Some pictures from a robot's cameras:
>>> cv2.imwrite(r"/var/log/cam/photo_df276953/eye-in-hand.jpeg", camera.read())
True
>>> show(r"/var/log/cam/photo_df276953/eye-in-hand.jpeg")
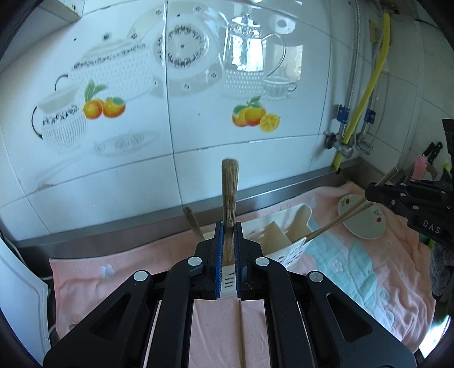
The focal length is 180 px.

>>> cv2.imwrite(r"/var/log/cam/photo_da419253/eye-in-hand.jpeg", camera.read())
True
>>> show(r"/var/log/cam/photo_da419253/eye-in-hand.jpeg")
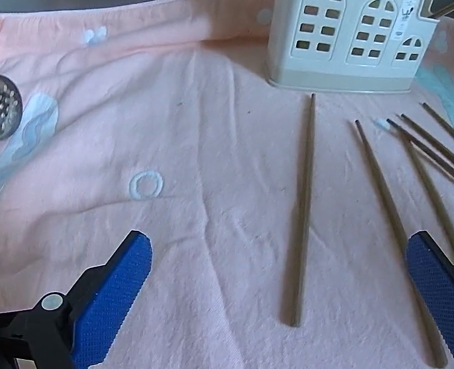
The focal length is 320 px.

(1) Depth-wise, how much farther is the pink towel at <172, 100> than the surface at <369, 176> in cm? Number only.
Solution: 5.0
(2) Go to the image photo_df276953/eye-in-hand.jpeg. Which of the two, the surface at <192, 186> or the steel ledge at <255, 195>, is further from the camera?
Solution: steel ledge at <255, 195>
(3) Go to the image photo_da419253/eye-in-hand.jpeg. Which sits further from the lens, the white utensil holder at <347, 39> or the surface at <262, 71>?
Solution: surface at <262, 71>
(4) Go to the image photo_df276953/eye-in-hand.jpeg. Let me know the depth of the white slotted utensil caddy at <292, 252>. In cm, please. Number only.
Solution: 24.8
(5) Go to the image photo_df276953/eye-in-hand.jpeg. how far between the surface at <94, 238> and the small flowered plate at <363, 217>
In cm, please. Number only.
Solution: 70.2
